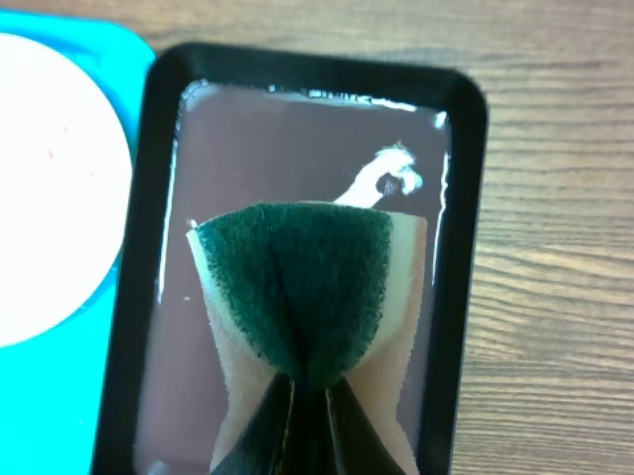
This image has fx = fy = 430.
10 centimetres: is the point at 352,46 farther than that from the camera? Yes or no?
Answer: yes
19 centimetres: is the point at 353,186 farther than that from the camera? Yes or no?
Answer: yes
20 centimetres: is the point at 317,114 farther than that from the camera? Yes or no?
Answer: yes
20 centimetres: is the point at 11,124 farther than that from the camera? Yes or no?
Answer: yes
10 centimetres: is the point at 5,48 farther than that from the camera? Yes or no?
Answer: yes
